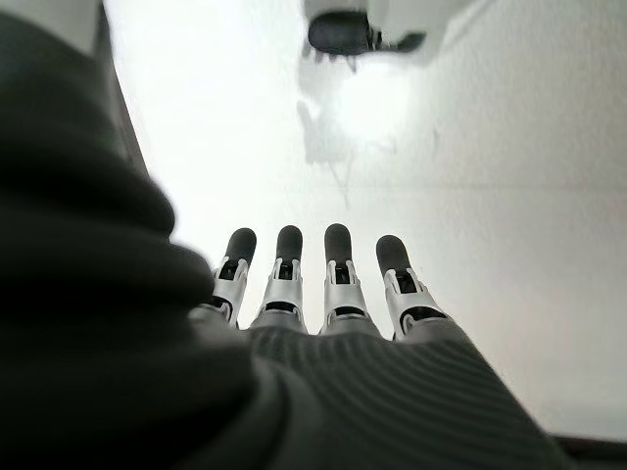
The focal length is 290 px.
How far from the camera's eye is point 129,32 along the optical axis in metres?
0.531

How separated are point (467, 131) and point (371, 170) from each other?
0.567ft

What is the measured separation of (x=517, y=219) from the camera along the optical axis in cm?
56.7

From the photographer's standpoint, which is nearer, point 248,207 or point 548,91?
point 548,91

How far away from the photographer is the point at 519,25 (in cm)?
42.9

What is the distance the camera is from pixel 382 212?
609 mm

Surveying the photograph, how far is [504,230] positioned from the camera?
583 millimetres

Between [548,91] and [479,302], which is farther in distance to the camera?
[479,302]

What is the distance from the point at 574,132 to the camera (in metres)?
0.476

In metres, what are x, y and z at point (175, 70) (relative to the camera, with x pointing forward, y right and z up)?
(0.551, -0.212, 0.317)

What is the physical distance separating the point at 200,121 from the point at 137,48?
166 mm

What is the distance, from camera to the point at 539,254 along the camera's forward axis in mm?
591

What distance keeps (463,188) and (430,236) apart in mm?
114

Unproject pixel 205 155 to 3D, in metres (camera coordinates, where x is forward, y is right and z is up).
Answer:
(0.617, -0.175, 0.176)

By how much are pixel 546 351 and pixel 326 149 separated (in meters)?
0.732

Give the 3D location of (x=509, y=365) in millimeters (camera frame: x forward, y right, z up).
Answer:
(747, 577, -332)

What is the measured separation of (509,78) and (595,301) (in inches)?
20.61

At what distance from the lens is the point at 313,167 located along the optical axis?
1.940ft

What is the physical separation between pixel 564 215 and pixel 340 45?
1.719 ft

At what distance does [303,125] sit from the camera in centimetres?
55.8
